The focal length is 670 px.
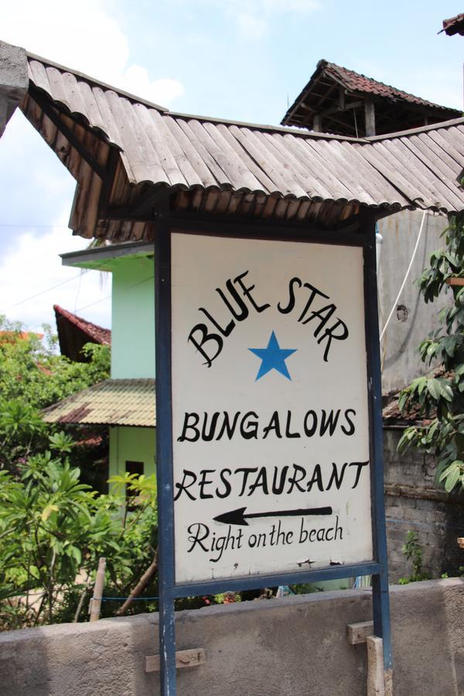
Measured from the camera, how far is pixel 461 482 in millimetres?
5375

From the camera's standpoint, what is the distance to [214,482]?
3631 mm

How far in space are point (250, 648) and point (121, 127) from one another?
2867 mm

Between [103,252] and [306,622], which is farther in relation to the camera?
[103,252]

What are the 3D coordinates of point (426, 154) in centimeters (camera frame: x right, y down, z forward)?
(128, -127, 439)

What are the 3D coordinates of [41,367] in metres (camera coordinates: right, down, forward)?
(-4.43, 0.46, 15.53)

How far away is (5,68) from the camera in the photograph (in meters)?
2.96

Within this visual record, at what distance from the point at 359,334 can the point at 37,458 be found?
3400mm

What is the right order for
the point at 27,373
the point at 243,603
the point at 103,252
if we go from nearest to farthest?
the point at 243,603 < the point at 103,252 < the point at 27,373

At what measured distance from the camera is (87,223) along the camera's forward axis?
4438 millimetres

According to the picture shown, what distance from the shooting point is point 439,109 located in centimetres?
1418

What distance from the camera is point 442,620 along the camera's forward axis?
4.26 m

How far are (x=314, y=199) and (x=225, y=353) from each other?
0.96 meters

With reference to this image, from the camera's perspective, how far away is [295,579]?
3723 mm

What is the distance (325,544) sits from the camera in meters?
3.85

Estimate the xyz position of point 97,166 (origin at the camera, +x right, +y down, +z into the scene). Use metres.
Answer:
(-0.78, -1.05, 3.87)

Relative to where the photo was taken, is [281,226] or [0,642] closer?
[0,642]

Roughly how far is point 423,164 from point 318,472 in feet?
6.72

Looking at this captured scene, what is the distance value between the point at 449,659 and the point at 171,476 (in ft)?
7.46

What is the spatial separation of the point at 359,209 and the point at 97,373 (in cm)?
1204

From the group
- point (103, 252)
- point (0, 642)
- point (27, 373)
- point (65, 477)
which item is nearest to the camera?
point (0, 642)

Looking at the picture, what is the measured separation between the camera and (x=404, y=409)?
7664 millimetres

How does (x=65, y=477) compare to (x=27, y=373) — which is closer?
(x=65, y=477)
